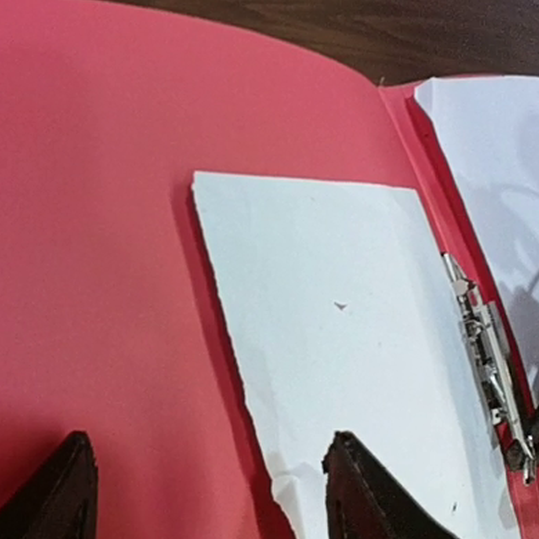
Q1. how far the metal clip at [485, 335] from gripper fingers
A1. ~17.0 centimetres

